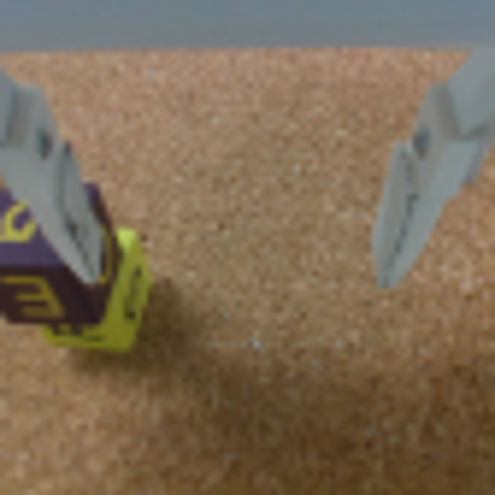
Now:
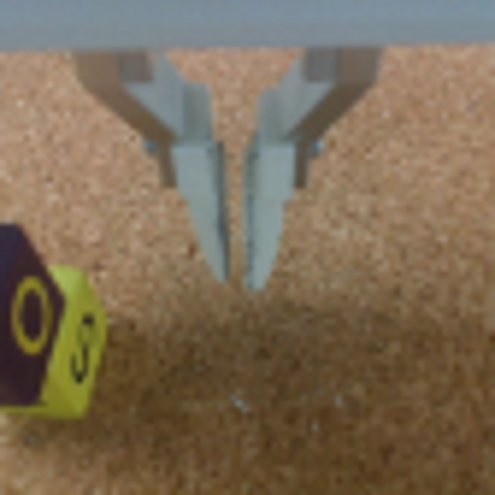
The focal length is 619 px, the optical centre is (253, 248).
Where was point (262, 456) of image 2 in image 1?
[273, 383]
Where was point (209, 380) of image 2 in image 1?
[232, 325]
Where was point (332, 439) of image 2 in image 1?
[331, 371]
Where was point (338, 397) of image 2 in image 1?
[337, 341]
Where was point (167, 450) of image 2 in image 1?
[197, 377]
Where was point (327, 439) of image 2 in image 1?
[326, 371]
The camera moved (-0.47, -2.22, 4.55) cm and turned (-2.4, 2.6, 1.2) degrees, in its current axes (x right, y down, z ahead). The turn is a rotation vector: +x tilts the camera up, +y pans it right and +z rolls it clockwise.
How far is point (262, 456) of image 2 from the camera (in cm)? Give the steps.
Match in image 1: (273, 383)
Lens distortion: small
Corrected for the turn = (273, 383) rotated by (2.4, -2.6, -1.2) degrees = (247, 356)
Disparity in y = 356 - 456 = -100 px
Pixels from centre = 356 - 248 = 108 px
Depth = (focal length * move down - pixels from centre * move ahead) / disparity = (619 * (-2.22) - 108 * 4.55) / (-100) = (-1374.18 - 491.4) / (-100) = -1865.58 / (-100) = 18.7 cm
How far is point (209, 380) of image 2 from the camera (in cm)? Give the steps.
Match in image 1: (232, 325)
Lens distortion: small
Corrected for the turn = (232, 325) rotated by (2.4, -2.6, -1.2) degrees = (205, 300)
Disparity in y = 300 - 380 = -80 px
Pixels from centre = 300 - 248 = 52 px
Depth = (focal length * move down - pixels from centre * move ahead) / disparity = (619 * (-2.22) - 52 * 4.55) / (-80) = (-1374.18 - 236.6) / (-80) = -1610.78 / (-80) = 20.1 cm
